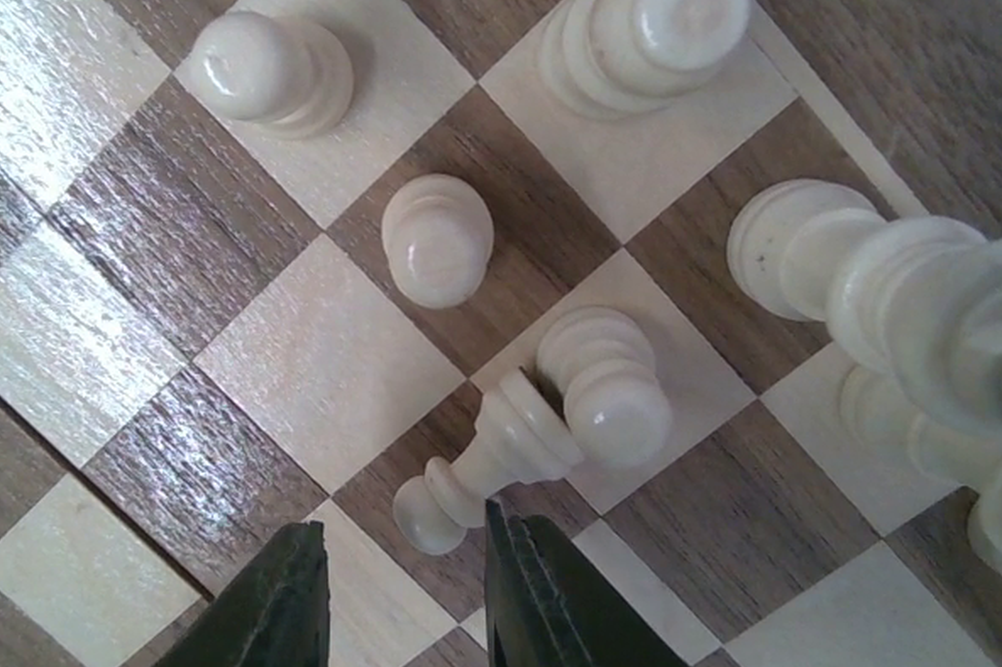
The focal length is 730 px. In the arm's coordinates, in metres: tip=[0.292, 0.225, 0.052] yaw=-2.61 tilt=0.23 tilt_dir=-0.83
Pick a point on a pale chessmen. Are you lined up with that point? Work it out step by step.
Pale chessmen: pixel (644, 33)
Where the gripper would land: (424, 523)
Offset right in the picture ≈ 0.020 m
Offset up in the picture ≈ 0.062 m
Picture right, in the arm's axes = (cos(yaw), sin(yaw)) = (cos(-2.61), sin(-2.61)) = (-0.862, -0.507)
Picture up, in the arm's axes = (-sin(yaw), cos(yaw)) = (0.507, -0.862)
Move = offset right * picture right + offset up * picture up = 0.020 * (-0.862, -0.507) + 0.062 * (0.507, -0.862) = (0.014, -0.064) m
Target = tip + move = (0.292, 0.225) + (0.014, -0.064) = (0.306, 0.161) m
Distance to move = sqrt(0.014^2 + (-0.064)^2) = 0.066 m
Lined up (within 0.02 m)? 0.066 >= 0.02, so no
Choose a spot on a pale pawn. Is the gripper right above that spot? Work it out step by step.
Pale pawn: pixel (266, 68)
Where the gripper would land: (424, 523)
Offset right in the picture ≈ -0.015 m
Offset up in the picture ≈ 0.062 m
Picture right, in the arm's axes = (cos(yaw), sin(yaw)) = (cos(-2.61), sin(-2.61)) = (-0.862, -0.507)
Picture up, in the arm's axes = (-sin(yaw), cos(yaw)) = (0.507, -0.862)
Move = offset right * picture right + offset up * picture up = -0.015 * (-0.862, -0.507) + 0.062 * (0.507, -0.862) = (0.044, -0.046) m
Target = tip + move = (0.292, 0.225) + (0.044, -0.046) = (0.336, 0.179) m
Distance to move = sqrt(0.044^2 + (-0.046)^2) = 0.064 m
Lined up (within 0.02 m)? 0.064 >= 0.02, so no
